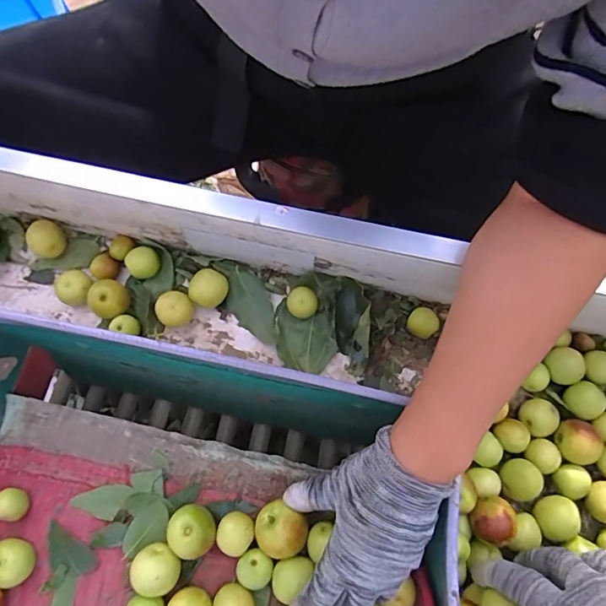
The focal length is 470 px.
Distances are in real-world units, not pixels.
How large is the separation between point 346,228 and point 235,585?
0.953ft

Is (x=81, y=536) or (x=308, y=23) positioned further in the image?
(x=81, y=536)

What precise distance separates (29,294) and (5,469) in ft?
0.537

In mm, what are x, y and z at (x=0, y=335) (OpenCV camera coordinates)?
(-258, 28, 404)

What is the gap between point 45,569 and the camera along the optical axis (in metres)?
0.383

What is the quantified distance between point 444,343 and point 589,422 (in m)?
0.190

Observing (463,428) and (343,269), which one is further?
(343,269)

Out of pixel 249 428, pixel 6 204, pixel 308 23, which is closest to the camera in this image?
pixel 308 23

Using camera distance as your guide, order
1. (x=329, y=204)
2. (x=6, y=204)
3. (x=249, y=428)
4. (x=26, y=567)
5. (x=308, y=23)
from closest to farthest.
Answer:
(x=308, y=23) < (x=26, y=567) < (x=6, y=204) < (x=249, y=428) < (x=329, y=204)

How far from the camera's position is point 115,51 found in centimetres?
43.9

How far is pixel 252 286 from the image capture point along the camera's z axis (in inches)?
17.77

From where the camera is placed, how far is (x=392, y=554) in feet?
1.014

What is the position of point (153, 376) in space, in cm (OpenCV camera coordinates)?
(-15.2, 7.4, 48.0)

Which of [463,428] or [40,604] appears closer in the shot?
[463,428]

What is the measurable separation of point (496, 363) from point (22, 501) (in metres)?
0.385

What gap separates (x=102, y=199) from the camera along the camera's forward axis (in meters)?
0.391

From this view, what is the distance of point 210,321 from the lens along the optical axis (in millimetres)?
458

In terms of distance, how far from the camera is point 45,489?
40.6 centimetres

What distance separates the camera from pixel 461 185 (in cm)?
51.8

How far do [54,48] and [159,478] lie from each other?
1.296 ft

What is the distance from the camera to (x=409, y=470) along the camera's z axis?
302 millimetres

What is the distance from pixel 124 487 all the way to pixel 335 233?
0.280m

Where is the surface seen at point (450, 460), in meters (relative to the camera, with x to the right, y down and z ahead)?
(0.093, 0.100, 0.301)
